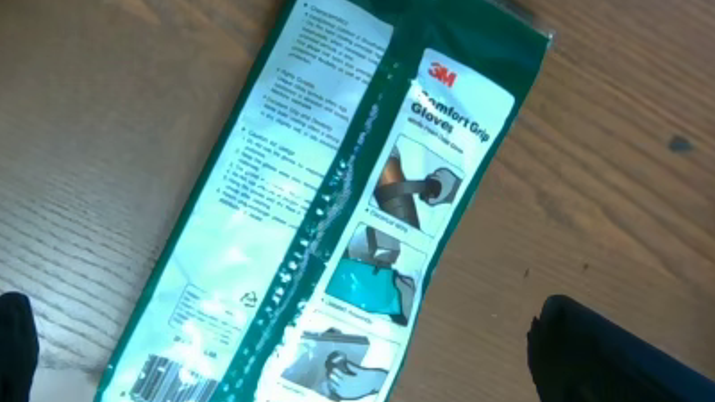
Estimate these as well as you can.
Quick one: gripper-relative move to the barcode, all three components? Use centimetres.
5.1 centimeters to the left, then 16.8 centimeters down, then 12.3 centimeters forward
vertical distance from gripper axis to the green plastic glove packet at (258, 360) (gripper frame)? Use centimetres.
15.5 centimeters down
How far forward of the tool tip is the green plastic glove packet, along the tool axis? Use centimetres.
13.1 centimeters
